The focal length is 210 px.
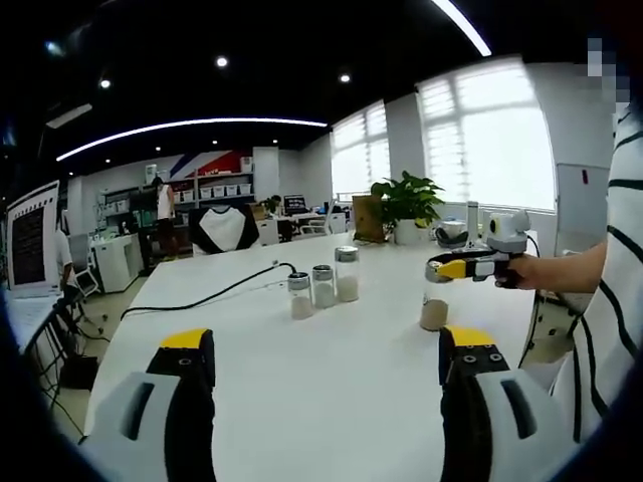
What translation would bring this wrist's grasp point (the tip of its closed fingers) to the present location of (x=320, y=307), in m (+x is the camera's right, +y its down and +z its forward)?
(-0.014, 0.104, 0.329)

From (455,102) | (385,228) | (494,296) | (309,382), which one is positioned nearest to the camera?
(309,382)

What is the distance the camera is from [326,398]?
0.682 ft

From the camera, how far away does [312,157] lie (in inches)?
196.07

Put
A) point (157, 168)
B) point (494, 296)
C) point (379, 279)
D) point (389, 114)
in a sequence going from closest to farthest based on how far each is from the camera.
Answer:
point (494, 296) < point (379, 279) < point (389, 114) < point (157, 168)

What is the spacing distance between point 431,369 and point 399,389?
0.06 m

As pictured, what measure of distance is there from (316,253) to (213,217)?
742 millimetres

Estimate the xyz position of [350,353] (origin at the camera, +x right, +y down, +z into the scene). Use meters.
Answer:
(0.034, 0.181, 0.296)

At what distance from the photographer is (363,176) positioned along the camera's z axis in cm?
361.9

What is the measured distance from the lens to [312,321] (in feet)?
1.31

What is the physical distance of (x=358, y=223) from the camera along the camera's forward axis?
1163mm

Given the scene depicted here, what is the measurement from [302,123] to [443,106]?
2.58 m

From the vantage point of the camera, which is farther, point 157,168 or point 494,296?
point 157,168

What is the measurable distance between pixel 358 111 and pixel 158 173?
456.7 cm

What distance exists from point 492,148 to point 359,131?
243.8cm

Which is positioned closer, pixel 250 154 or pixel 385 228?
pixel 385 228

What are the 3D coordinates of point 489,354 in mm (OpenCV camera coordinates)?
(70, 51, 61)

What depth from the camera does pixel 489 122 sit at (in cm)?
155.9

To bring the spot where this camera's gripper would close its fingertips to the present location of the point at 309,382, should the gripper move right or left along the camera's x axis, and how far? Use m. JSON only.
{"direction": "left", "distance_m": 0.022}

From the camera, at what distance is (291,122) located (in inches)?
137.46

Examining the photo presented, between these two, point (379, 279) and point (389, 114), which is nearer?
point (379, 279)

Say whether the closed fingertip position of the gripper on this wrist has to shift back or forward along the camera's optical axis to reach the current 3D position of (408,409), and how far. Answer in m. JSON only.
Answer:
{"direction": "forward", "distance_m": 0.049}

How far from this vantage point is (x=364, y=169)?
3577 millimetres

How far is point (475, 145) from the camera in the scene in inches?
71.15

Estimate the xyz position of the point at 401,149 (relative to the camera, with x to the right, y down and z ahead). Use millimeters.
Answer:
(1053, -1287, 2729)

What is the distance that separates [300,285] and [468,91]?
2.81m

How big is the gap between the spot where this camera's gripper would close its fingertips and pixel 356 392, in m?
0.18
